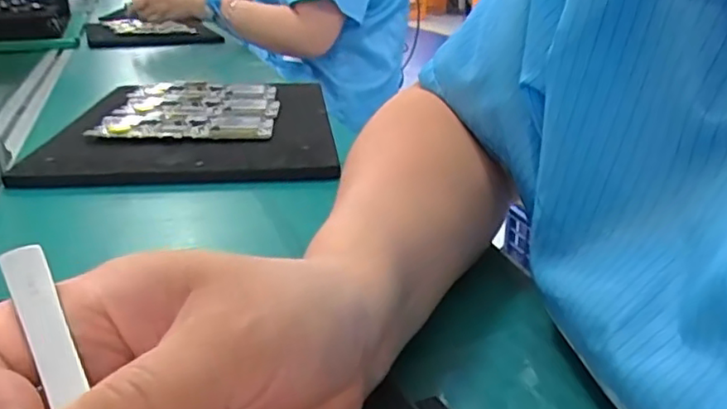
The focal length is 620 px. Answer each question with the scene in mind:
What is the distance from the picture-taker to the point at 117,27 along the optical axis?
1178 millimetres

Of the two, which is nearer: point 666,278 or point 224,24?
point 666,278

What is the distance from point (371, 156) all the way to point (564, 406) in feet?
0.477

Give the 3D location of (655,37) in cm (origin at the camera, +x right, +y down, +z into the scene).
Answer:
(10.4, -6.0, 22.3)

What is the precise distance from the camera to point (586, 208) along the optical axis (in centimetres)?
25.9

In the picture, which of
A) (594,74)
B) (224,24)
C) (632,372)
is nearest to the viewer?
(632,372)

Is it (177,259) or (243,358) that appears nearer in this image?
(243,358)

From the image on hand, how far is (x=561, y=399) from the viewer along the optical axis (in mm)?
252

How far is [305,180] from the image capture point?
47.6 centimetres

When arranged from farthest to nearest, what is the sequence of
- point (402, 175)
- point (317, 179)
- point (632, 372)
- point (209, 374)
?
point (317, 179)
point (402, 175)
point (632, 372)
point (209, 374)

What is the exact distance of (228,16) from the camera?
1.105 metres

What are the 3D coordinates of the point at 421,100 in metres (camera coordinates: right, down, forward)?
(0.033, -0.059, 0.357)

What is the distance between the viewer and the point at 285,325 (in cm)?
16.3

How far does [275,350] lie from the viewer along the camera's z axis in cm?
15.8

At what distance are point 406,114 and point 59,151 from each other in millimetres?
304

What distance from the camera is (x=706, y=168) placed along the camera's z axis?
0.708 feet

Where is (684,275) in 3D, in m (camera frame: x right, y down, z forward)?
(0.110, 0.024, 0.215)

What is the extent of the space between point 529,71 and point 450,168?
0.216 ft

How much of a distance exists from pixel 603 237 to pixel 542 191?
3.3cm

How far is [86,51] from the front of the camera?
3.304ft

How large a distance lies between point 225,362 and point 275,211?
0.965 ft

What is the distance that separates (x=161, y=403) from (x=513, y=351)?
0.183 m
